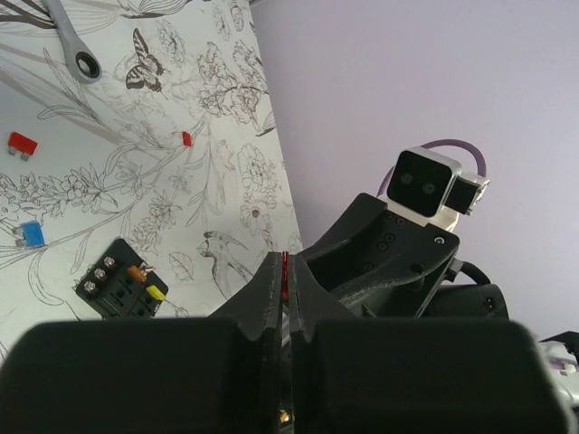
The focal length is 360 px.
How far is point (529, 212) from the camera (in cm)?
65.7
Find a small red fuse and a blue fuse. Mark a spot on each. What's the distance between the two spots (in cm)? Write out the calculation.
Small red fuse: pixel (187, 140), depth ≈ 48.8 cm
Blue fuse: pixel (31, 231), depth ≈ 28.7 cm
Difference across the image ≈ 13.7 cm
Depth difference = 48.8 − 28.7 = 20.1 cm
Distance = √(difference across the image² + depth difference²) = √(13.7² + 20.1²) = 24.3 cm
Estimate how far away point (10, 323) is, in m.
0.27
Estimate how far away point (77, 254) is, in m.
0.32
